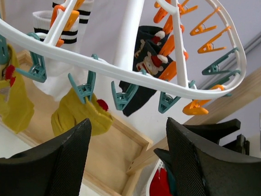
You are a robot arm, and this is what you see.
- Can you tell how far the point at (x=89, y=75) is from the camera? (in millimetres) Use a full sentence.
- The distance between the lens and the point at (x=89, y=75) is 210 mm.
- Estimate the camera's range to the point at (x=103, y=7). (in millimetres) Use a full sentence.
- Seen from the camera, the point at (x=103, y=7) lies at a depth of 562 mm.
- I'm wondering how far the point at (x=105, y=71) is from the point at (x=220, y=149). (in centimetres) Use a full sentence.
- The Euclidean distance from the point at (x=220, y=149) to the point at (x=105, y=71) measures 13.4 cm.
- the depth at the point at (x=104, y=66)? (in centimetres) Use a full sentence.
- The point at (x=104, y=66) appears at a camera distance of 18.3 cm.
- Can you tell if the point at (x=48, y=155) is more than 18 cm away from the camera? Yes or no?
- No.
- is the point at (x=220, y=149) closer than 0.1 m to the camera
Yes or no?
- Yes.
